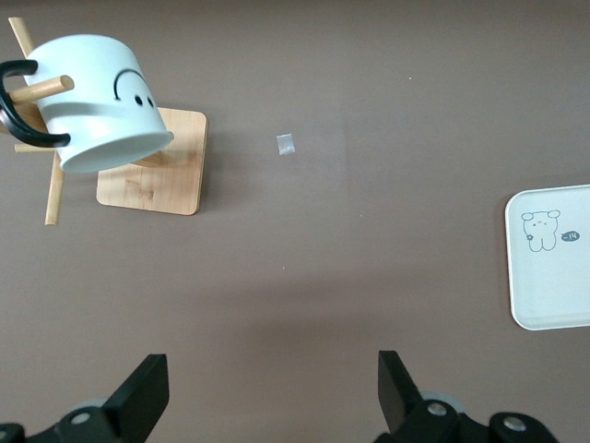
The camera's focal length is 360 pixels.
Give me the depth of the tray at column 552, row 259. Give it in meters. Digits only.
0.554
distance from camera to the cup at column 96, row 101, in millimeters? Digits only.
276
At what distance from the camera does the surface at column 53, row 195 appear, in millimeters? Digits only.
325
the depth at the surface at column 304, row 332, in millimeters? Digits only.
569
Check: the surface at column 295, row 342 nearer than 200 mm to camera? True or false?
False.
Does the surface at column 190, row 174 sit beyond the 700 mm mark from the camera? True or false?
False.
